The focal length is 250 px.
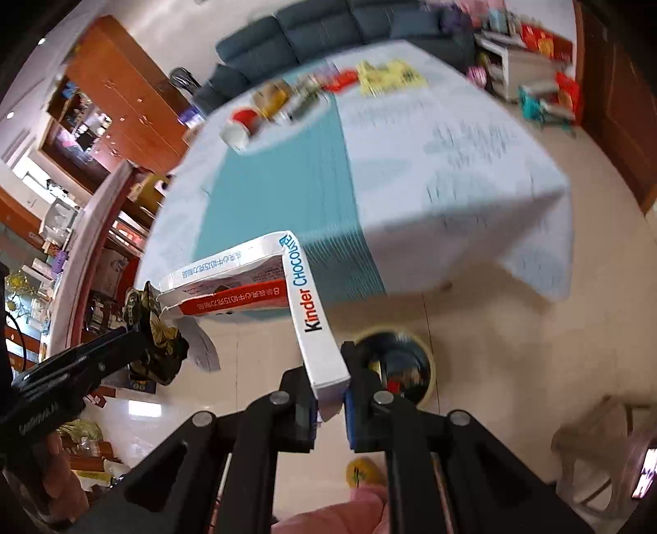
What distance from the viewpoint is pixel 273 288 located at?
0.14m

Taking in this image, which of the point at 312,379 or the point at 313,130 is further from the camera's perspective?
the point at 313,130

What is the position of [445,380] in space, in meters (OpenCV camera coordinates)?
(0.364, 0.308, 0.688)

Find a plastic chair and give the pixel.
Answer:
(596, 443)

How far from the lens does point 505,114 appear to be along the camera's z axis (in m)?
0.22

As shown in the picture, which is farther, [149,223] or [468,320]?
[149,223]

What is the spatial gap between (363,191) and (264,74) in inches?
84.35

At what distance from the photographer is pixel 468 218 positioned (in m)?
0.21

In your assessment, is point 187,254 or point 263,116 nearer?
point 187,254

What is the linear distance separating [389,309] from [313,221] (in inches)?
25.88

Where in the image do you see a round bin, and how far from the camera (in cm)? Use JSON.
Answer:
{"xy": [396, 364], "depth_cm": 76.0}

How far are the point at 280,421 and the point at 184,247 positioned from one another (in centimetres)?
32.9

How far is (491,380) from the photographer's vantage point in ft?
2.06

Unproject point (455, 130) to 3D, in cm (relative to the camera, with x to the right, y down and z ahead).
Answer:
(15.2, -18.3, 23.4)

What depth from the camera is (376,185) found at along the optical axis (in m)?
0.24

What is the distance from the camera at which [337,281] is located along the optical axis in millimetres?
305

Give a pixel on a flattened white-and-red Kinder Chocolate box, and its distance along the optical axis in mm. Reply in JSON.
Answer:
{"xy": [263, 283], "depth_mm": 136}

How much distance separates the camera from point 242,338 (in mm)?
1015

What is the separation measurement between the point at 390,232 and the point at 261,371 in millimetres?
868

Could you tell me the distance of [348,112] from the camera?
1.047ft
